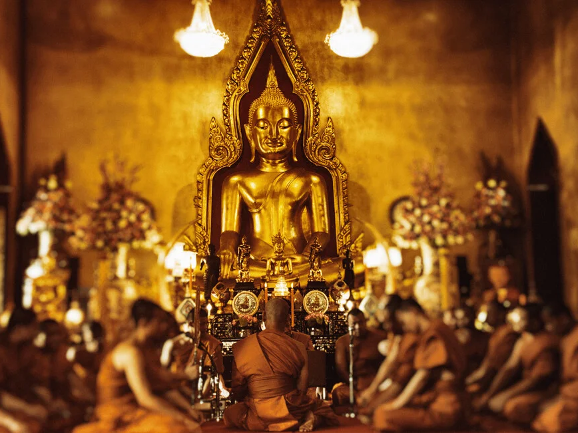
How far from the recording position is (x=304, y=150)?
7765 millimetres

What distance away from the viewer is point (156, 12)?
7506 millimetres

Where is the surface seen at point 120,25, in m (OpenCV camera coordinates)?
(-1.80, -2.04, 7.41)

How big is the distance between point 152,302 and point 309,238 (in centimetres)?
280

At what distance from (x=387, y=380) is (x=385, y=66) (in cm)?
370

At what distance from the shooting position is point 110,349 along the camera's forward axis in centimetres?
538

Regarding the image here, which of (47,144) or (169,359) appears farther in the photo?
(47,144)

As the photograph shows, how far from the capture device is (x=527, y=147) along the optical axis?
7.21m

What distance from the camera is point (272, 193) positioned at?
7736 mm

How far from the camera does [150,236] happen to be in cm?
696

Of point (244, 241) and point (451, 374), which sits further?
point (244, 241)

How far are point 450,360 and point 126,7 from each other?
502 cm

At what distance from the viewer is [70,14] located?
23.8ft

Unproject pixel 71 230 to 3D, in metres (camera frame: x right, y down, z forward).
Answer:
(-2.04, 0.13, 6.50)

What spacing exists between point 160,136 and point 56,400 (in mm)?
3118

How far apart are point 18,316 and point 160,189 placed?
2423 mm

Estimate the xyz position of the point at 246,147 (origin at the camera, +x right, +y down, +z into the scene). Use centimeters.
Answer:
(-48, -77, 787)

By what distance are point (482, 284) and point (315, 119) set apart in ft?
8.22

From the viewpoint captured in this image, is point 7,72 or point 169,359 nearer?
point 169,359

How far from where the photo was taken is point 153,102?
740cm

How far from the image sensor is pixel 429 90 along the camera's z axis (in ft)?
24.8
